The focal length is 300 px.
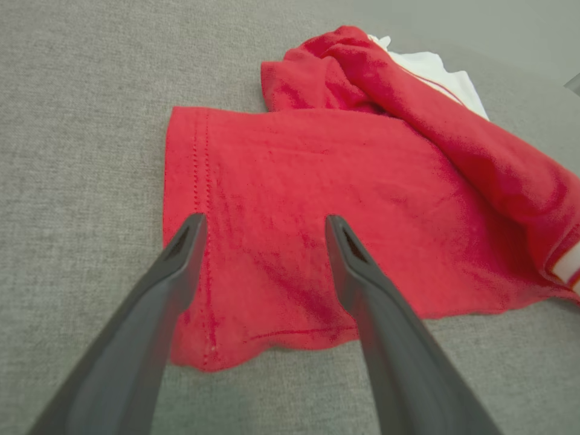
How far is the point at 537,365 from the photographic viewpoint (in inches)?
6.53

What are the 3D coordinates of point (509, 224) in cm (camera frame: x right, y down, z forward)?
(11.9, 0.4, 17.2)

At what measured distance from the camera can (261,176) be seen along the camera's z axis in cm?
12.7

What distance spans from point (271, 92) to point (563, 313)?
21.7 centimetres

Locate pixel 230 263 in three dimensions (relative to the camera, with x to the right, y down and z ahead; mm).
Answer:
(-23, 18, 113)

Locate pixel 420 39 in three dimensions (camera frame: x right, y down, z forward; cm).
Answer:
(14.0, -19.2, 32.4)

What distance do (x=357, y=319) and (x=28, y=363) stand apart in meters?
0.105

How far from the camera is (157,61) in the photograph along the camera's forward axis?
16.1 cm

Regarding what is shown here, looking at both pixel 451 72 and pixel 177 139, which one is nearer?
pixel 177 139

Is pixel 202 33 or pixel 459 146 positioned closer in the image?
pixel 459 146

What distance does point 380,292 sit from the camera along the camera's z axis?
0.079m

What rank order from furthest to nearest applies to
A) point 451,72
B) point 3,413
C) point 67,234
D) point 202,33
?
point 451,72 > point 202,33 > point 67,234 > point 3,413

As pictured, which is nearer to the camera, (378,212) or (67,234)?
(67,234)

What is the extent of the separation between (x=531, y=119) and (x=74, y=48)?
399 mm

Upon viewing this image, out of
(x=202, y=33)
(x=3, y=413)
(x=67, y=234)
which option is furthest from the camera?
(x=202, y=33)

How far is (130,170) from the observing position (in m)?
0.125

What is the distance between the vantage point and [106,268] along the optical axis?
10.5cm

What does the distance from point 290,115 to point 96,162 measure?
0.308ft

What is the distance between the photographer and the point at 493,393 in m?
0.148

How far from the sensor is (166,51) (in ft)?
0.552

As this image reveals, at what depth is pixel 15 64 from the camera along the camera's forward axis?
12.7 centimetres

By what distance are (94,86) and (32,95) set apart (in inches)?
1.12

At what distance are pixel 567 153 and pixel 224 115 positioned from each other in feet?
1.123
